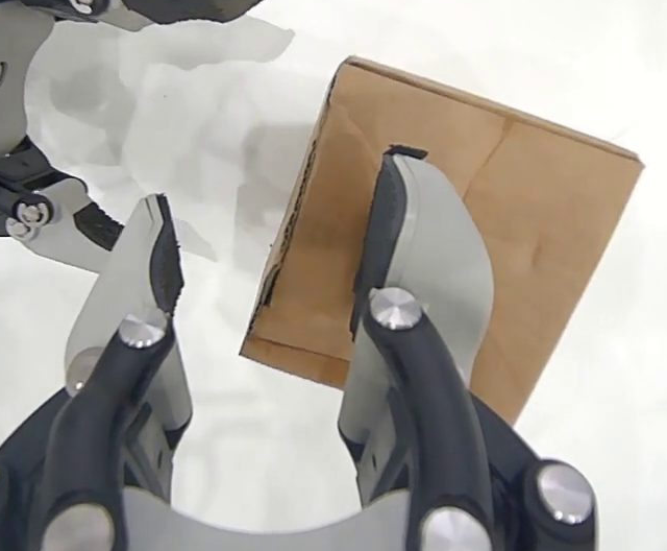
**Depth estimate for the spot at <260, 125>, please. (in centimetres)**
Approximately 20.9 centimetres

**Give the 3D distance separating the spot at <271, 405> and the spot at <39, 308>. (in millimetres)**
Approximately 124 millimetres

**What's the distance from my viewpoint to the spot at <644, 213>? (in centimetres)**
Approximately 22.0 centimetres

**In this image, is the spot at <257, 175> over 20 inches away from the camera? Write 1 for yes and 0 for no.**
0

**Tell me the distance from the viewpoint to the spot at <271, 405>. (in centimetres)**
Approximately 25.2 centimetres

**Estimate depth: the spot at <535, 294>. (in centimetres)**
Approximately 15.0 centimetres

